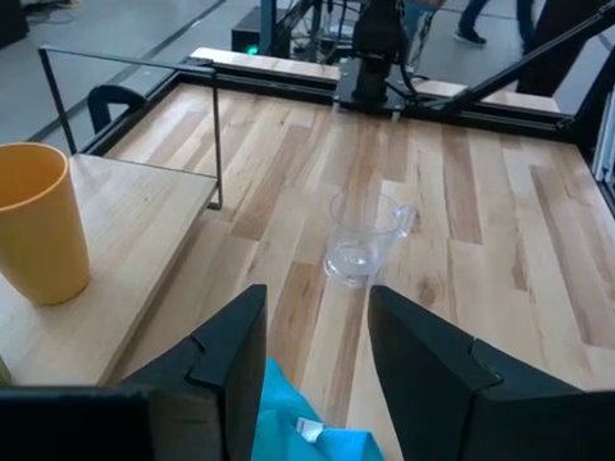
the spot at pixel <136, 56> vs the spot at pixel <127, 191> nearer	spot at pixel <127, 191>
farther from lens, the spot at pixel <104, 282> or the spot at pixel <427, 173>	spot at pixel <427, 173>
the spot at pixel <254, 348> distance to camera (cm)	8.2
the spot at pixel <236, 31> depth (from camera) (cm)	209.7
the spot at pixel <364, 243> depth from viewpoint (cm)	48.6
